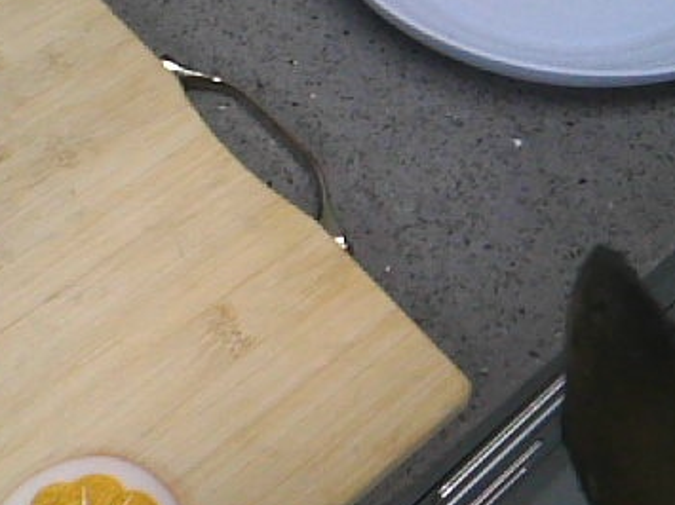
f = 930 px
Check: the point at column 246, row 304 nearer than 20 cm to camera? No.
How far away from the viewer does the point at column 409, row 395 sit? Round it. 29 cm.
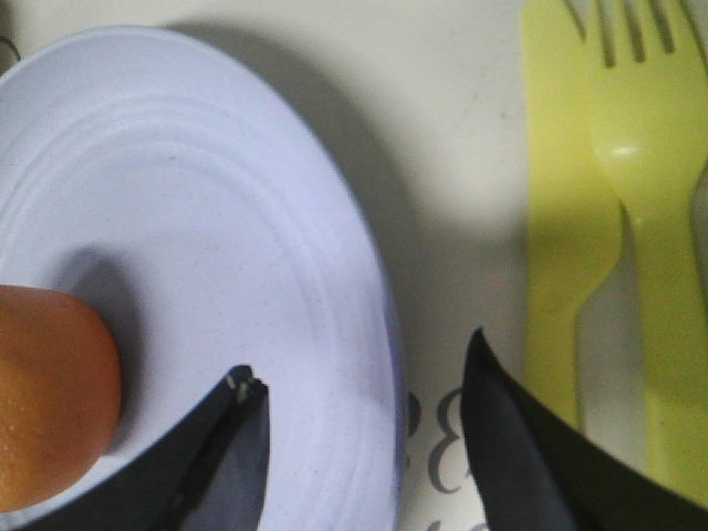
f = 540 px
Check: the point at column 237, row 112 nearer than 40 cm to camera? Yes.
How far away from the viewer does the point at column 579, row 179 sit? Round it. 13 cm.
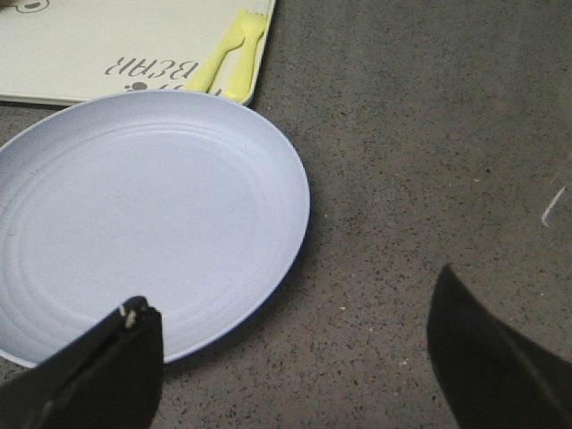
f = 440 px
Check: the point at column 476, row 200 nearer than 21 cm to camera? No.
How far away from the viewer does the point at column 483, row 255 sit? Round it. 29 cm.
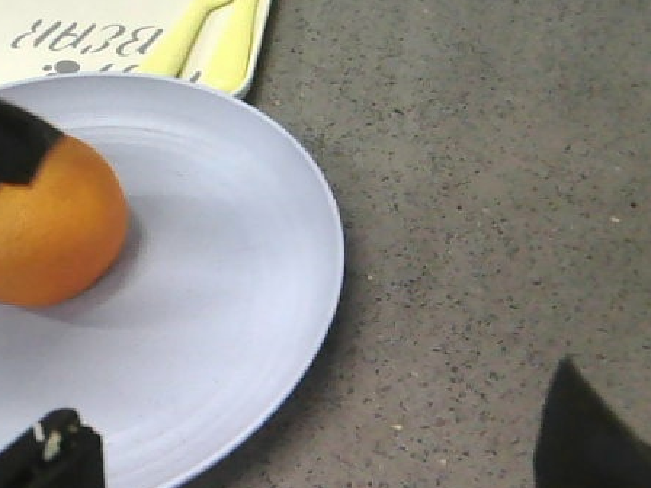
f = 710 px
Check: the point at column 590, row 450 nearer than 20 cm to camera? Yes.
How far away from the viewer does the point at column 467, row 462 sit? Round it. 26 cm.
